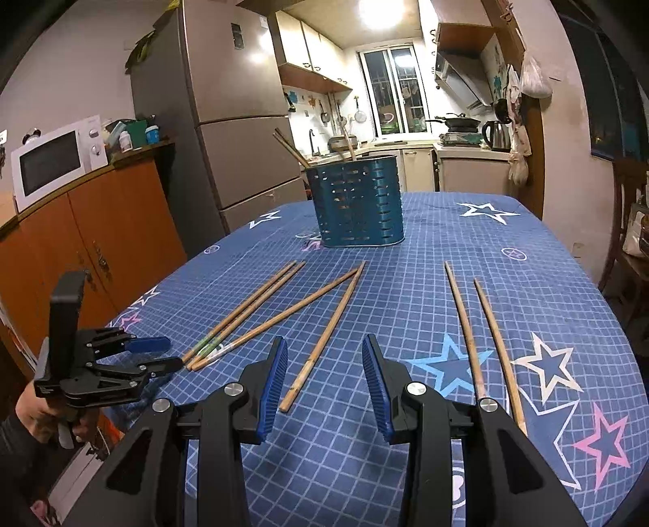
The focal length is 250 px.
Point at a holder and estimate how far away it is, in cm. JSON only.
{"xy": [357, 203], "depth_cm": 36.9}
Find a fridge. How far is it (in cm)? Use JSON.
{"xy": [239, 134], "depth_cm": 85.6}
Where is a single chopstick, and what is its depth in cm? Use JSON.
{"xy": [325, 337], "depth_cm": 23.1}
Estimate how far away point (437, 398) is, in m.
0.071
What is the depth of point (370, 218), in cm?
37.3
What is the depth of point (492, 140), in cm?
113.9
